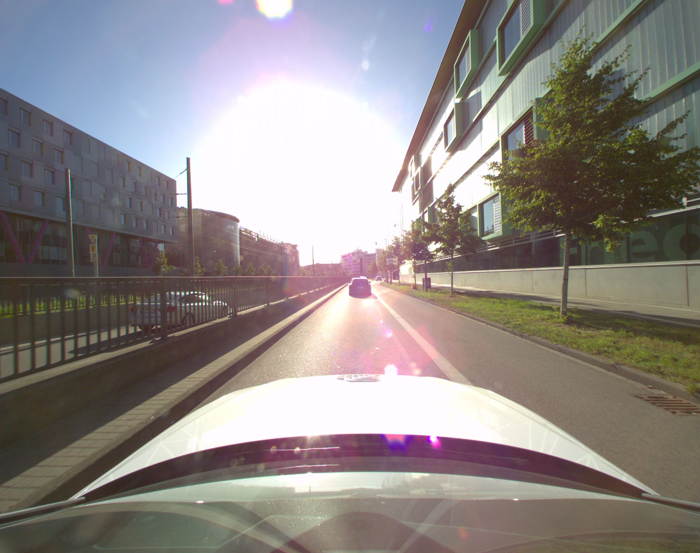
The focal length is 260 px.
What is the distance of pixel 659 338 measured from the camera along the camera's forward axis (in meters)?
5.36

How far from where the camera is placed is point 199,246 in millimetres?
78910

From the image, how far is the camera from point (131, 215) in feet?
178

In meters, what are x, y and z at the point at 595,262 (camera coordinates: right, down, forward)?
(10.87, -0.56, 11.82)

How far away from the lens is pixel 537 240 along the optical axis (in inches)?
618

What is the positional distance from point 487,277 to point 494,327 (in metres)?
15.9

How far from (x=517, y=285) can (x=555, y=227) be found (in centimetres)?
1193

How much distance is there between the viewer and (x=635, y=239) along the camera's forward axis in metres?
14.3

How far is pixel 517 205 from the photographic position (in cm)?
807

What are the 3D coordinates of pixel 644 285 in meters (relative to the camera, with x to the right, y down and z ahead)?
(10.88, 0.39, 9.84)

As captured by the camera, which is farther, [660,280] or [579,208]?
[660,280]

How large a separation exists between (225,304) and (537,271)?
17.0 m

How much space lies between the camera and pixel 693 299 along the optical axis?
844 centimetres

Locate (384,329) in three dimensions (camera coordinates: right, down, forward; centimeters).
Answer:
(85, 152, 749)

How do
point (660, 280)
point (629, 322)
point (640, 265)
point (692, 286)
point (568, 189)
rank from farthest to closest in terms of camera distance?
point (640, 265) > point (660, 280) > point (692, 286) > point (629, 322) > point (568, 189)

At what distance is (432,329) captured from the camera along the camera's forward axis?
739cm

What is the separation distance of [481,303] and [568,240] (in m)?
5.42

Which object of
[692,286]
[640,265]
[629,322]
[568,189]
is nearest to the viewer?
[568,189]

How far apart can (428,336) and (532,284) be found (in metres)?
13.3

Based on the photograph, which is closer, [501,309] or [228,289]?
[228,289]

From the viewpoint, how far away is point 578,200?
7.05 metres

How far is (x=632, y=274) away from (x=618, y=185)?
7.17 m
